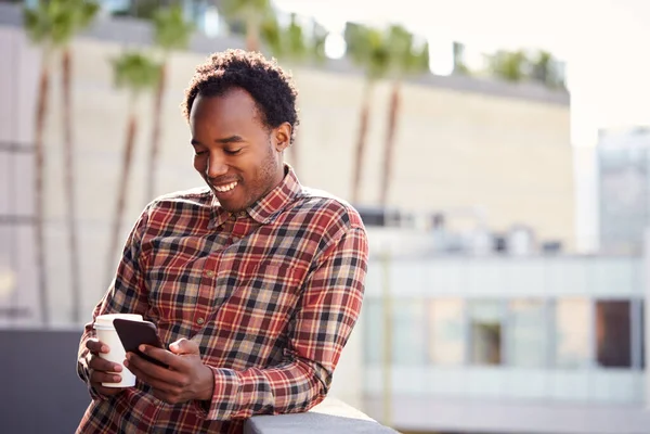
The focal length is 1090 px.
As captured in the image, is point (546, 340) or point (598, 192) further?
point (598, 192)

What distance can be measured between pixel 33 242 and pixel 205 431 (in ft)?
81.2

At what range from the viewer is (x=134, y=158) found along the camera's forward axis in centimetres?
2802

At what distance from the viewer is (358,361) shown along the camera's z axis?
21.5 metres

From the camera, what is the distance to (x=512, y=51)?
38.7 meters

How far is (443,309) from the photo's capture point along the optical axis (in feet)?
70.1

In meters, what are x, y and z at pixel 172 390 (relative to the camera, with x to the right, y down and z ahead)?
(-0.27, 0.31, 1.93)

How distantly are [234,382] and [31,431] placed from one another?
10.2ft

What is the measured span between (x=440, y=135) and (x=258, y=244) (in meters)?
33.0

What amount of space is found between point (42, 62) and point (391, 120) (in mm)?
11252

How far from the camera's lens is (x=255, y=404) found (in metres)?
2.08

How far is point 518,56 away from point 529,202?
5.17 metres

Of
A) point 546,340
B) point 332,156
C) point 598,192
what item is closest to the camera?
point 546,340

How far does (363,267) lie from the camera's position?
220cm

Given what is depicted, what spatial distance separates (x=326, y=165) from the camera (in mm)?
31719

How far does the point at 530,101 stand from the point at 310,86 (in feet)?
33.2

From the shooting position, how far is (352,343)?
2116 cm

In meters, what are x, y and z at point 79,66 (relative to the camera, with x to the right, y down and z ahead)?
(-6.01, -3.67, 26.75)

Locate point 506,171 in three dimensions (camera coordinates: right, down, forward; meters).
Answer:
(6.30, -1.56, 37.91)

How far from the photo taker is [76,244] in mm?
26625

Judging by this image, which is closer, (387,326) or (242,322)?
(242,322)

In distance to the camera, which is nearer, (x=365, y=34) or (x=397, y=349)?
(x=397, y=349)

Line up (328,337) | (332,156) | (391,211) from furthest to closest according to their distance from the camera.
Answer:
(332,156)
(391,211)
(328,337)
